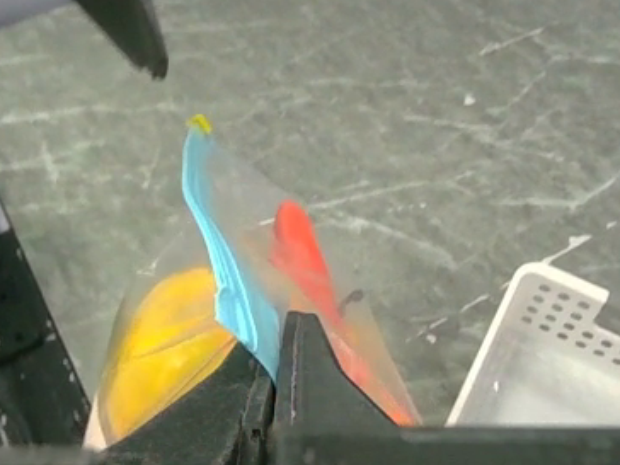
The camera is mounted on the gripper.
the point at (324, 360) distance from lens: 11.2 centimetres
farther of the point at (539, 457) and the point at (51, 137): the point at (51, 137)
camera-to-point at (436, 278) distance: 62.0 centimetres
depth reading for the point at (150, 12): 27.7 centimetres
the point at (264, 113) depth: 71.4 centimetres
